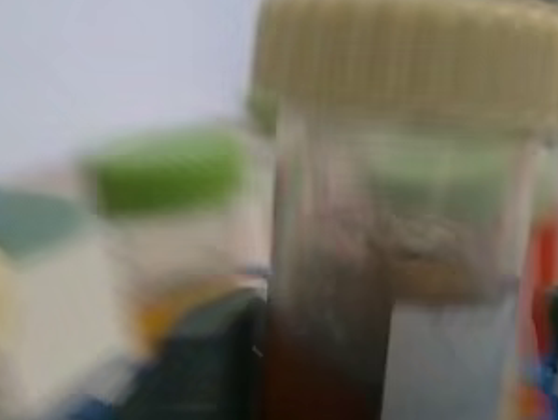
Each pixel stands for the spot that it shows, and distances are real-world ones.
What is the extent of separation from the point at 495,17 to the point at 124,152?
0.111 meters

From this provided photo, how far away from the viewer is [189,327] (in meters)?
0.088

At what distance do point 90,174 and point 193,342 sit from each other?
87mm

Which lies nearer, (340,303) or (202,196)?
(340,303)

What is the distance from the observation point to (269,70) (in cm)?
8.1

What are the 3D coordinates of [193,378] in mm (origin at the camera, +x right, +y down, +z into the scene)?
(-9, 18, 78)

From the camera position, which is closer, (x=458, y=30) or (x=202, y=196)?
(x=458, y=30)

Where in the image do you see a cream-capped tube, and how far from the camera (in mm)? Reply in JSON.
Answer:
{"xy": [398, 338], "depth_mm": 81}

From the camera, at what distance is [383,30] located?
0.073 meters

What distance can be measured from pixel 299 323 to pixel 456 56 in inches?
1.37

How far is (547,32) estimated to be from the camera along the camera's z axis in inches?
2.88

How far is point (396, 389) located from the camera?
81 mm

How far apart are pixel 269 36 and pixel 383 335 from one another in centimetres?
3.5

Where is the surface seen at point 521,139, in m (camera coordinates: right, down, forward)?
(0.027, -0.008, 0.079)

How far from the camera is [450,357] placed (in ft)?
0.266

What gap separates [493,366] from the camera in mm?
83

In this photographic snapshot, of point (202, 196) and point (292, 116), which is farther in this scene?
point (202, 196)

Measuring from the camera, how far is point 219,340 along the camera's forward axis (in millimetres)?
83
